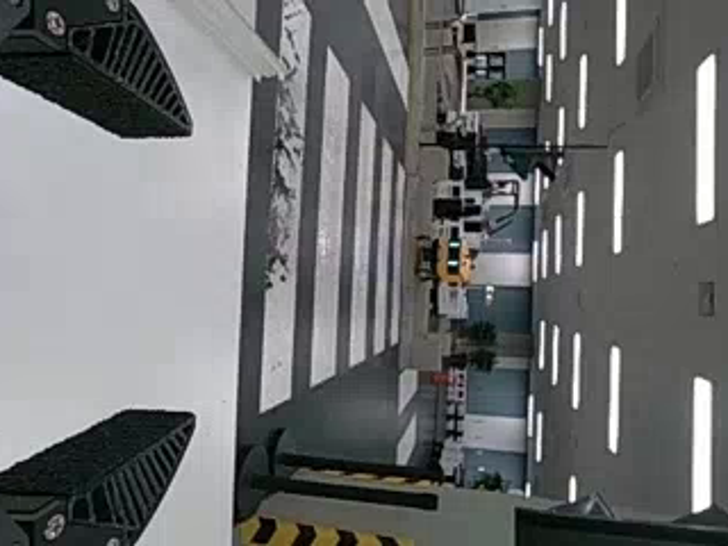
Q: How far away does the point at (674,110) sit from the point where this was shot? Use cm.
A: 431.7 cm
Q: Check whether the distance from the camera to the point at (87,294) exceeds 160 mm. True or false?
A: true
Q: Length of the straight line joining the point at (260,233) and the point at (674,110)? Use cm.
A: 400.6 cm
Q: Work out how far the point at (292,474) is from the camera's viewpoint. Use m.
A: 2.763 m
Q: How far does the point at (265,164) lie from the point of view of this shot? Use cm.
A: 239.0 cm
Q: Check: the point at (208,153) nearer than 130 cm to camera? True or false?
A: true
